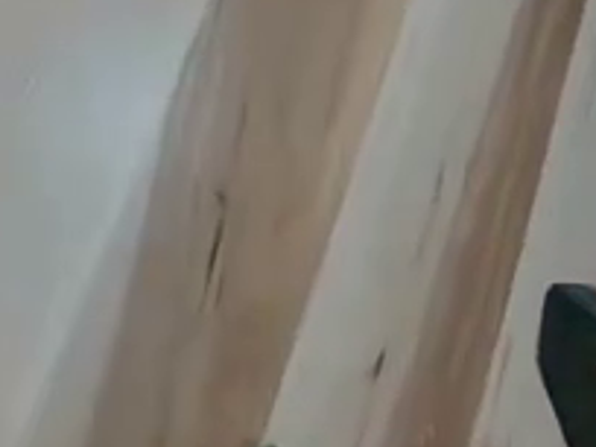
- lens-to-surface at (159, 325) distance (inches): 7.4
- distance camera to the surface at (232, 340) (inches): 7.6
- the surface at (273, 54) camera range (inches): 8.3
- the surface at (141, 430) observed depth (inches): 7.2
